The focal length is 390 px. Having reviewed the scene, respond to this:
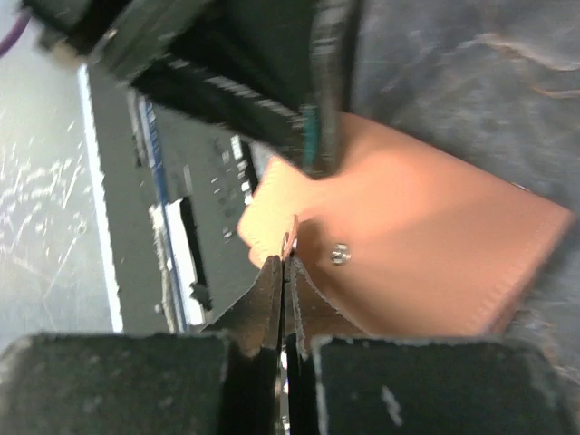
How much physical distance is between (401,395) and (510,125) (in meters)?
0.128

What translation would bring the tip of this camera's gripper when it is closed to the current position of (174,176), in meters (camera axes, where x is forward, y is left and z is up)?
(0.074, 0.064, 0.041)

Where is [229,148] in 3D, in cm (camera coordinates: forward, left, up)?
(20.2, 3.1, 3.6)

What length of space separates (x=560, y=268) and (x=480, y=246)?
0.086 feet

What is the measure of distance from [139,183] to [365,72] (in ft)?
0.488

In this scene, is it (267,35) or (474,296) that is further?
(474,296)

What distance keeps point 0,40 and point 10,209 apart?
0.173 metres

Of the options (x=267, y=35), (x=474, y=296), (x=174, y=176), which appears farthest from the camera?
(x=174, y=176)

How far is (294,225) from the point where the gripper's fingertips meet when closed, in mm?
16

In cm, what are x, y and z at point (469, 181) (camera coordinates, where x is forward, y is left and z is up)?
(12.6, -5.8, 1.2)

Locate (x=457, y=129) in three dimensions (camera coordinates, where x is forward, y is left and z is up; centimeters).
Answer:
(14.1, -6.0, 3.2)

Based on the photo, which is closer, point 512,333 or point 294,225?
point 512,333

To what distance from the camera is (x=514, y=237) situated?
0.118 metres

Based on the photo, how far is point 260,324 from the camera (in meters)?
0.083

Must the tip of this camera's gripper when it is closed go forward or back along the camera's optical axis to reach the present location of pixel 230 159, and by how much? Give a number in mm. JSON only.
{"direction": "forward", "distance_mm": 53}

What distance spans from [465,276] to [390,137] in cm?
5.5

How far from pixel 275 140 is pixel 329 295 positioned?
0.058 m

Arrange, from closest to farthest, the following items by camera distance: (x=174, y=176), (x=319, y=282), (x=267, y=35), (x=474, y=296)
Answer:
1. (x=267, y=35)
2. (x=474, y=296)
3. (x=319, y=282)
4. (x=174, y=176)

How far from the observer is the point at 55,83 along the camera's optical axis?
305mm

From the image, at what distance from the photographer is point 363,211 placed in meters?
0.143

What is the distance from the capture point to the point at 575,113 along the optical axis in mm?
122

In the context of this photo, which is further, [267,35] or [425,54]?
[425,54]

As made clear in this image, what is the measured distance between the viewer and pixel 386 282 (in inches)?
5.27

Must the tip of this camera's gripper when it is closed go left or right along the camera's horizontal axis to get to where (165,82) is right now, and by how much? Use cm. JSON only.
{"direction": "left", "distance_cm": 3.3}

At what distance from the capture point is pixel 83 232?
26.9cm

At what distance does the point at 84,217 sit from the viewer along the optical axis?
0.270 m

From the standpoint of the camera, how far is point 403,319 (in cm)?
12.8
